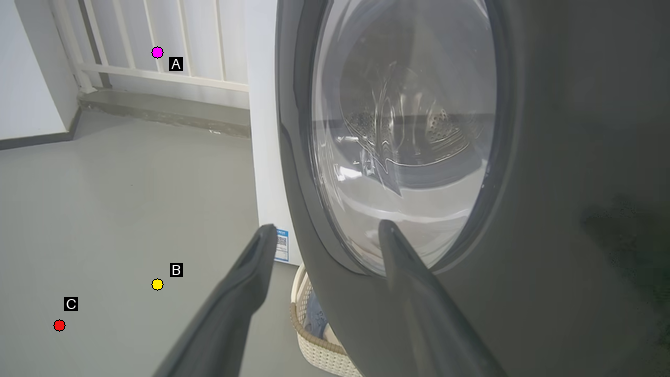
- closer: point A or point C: point C
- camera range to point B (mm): 585
